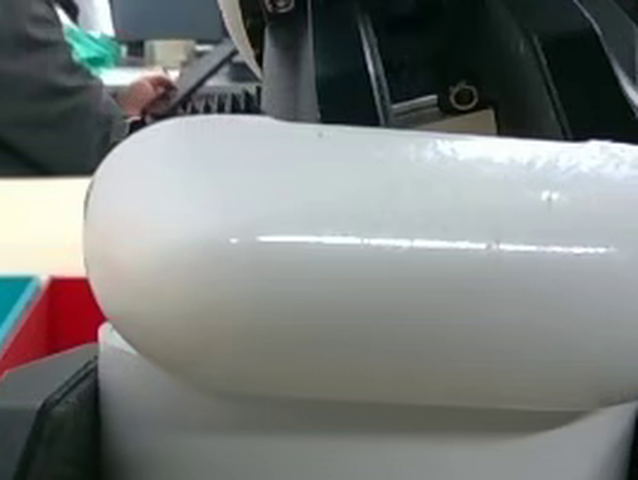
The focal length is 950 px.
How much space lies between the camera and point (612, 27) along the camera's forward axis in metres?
0.13

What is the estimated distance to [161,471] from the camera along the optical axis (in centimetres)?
8.3

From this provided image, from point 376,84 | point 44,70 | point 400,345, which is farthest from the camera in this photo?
point 44,70

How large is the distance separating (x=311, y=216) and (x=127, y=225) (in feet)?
0.05

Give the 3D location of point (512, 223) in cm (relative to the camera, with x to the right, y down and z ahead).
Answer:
(1.5, -0.1, 7.4)

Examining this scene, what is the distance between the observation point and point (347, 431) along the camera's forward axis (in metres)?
0.08

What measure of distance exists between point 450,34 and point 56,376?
0.300 ft

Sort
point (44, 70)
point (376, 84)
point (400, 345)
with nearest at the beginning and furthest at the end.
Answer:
point (400, 345) → point (376, 84) → point (44, 70)

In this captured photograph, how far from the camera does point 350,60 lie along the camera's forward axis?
137 millimetres

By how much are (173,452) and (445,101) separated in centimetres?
8.8

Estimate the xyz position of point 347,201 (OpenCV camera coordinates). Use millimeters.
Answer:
(2, -3, 74)

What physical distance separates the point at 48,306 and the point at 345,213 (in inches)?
11.60

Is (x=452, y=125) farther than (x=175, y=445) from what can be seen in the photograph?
Yes

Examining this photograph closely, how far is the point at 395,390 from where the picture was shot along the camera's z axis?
7.6 cm

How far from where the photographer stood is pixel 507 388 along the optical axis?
0.07 m

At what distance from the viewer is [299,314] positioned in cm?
7.2

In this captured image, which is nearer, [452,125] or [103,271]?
[103,271]

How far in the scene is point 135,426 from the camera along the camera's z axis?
0.08 metres

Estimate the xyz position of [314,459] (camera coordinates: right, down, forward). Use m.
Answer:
(0.000, 0.019, 0.081)

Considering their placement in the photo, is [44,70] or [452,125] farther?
[44,70]

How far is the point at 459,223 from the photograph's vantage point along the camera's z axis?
0.07 m
